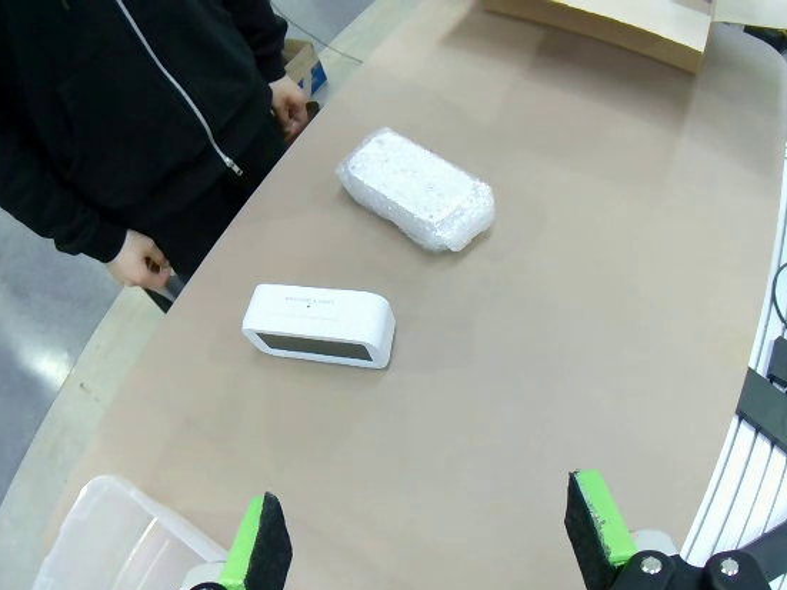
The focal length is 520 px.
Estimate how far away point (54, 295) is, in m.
1.79
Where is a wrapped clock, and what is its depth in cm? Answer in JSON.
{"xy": [416, 187], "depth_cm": 50.8}
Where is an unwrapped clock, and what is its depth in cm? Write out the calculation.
Pixel: (319, 325)
Opposite edges: (244, 314), (394, 334)
Size in the image = √((394 − 244)² + (334 − 314)²) = 151 px
True size ≈ 14.1 cm
Distance = focal length × true size ÷ size in the image = 520 × 14.1 ÷ 151 = 48.6 cm
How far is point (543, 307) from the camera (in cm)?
49.7
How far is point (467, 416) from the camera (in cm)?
47.1
